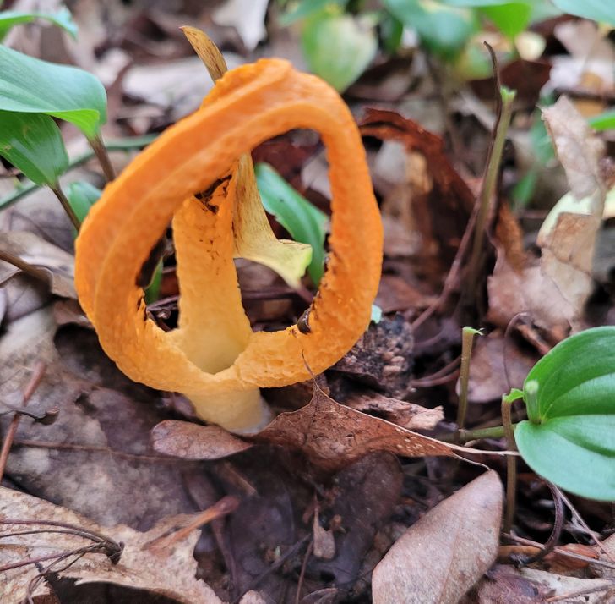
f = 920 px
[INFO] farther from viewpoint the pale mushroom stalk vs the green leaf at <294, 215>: The green leaf
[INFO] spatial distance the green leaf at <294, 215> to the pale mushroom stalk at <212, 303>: 3.9 centimeters
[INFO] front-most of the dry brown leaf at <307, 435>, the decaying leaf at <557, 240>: The dry brown leaf
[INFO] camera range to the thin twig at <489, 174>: 22.0 centimeters
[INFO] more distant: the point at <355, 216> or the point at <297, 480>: The point at <297, 480>
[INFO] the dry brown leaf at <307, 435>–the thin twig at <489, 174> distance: 7.9 centimeters
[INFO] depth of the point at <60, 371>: 20.1 centimeters
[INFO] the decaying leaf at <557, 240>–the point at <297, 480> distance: 8.6 centimeters
